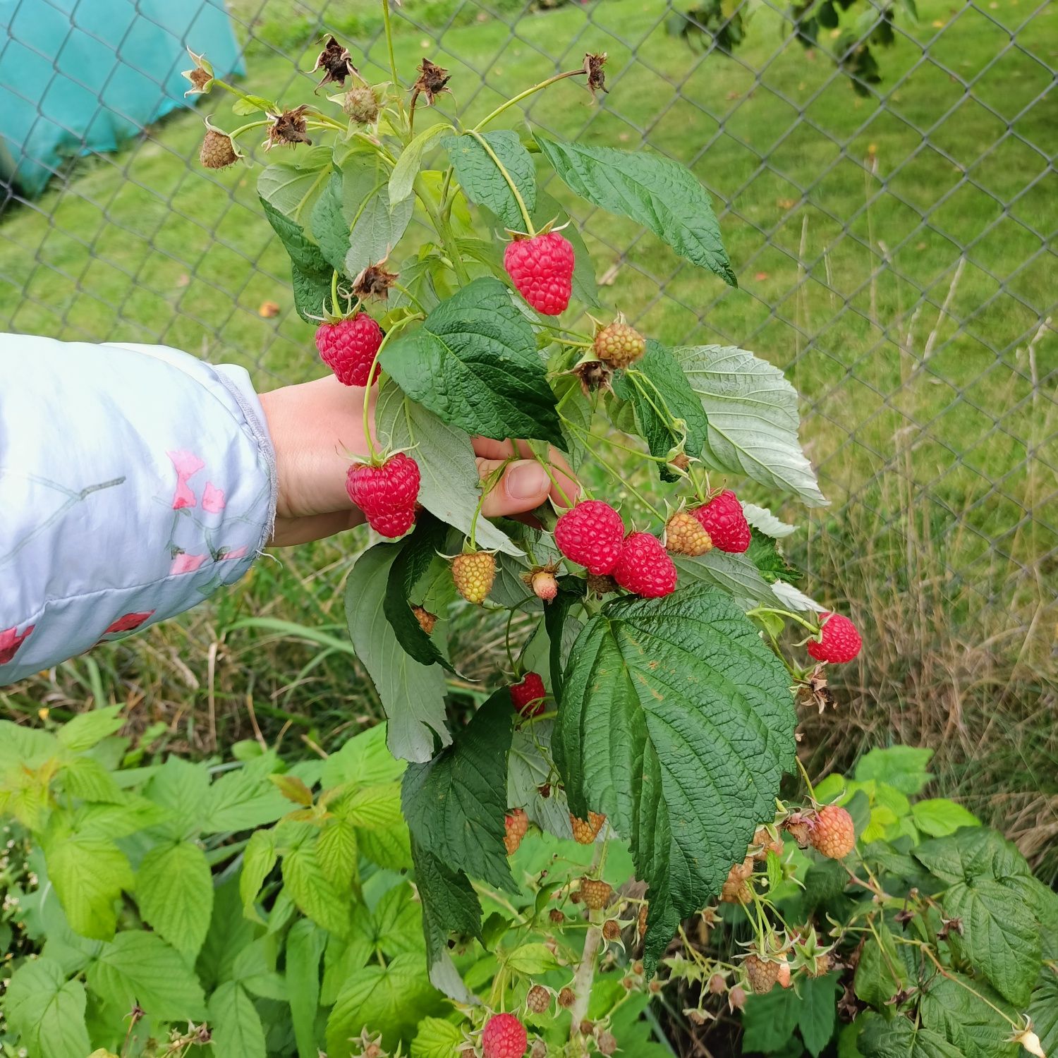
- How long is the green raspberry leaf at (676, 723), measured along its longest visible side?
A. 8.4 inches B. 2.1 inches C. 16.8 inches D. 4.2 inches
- D
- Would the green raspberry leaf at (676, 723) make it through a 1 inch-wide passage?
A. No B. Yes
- A
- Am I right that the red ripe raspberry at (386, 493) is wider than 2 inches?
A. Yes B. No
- B
